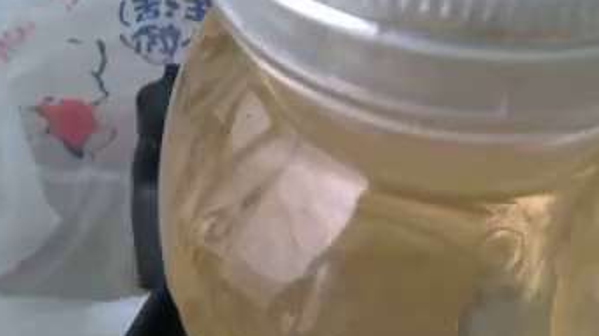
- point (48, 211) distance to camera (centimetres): 39
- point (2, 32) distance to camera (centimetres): 35
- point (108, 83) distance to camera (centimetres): 42
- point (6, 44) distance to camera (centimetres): 36
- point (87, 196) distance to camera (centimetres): 41
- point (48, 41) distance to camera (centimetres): 38
